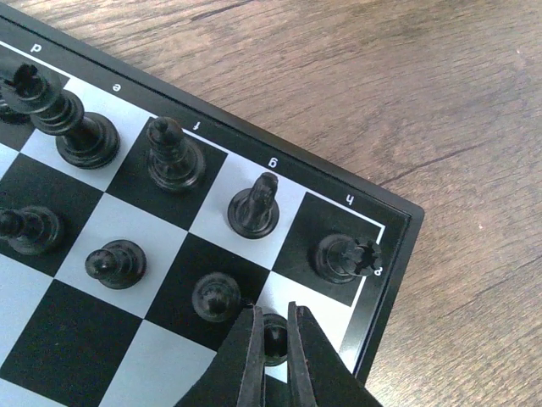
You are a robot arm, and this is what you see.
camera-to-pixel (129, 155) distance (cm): 11.6
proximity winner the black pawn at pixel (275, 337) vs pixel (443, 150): black pawn at pixel (275, 337)
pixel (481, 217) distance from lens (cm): 15.0
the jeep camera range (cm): jeep not visible
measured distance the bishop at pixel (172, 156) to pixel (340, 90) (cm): 8.9
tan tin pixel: not in this picture
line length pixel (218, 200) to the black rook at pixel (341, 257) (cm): 4.7
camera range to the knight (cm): 9.9
